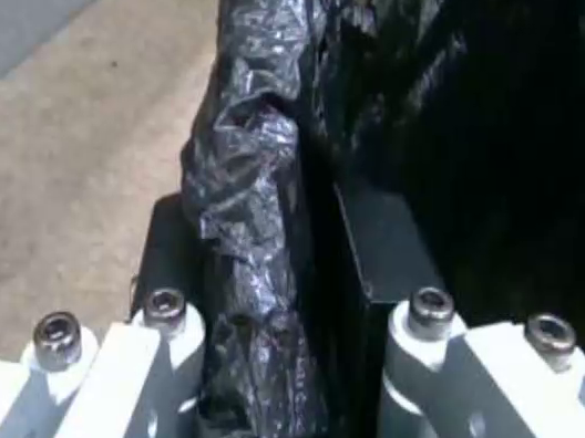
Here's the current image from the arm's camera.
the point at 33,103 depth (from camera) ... 0.389 m
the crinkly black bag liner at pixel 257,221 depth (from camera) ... 0.103 m
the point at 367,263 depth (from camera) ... 0.103 m
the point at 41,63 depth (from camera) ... 0.400 m
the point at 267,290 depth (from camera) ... 0.099 m
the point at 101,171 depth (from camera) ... 0.379 m
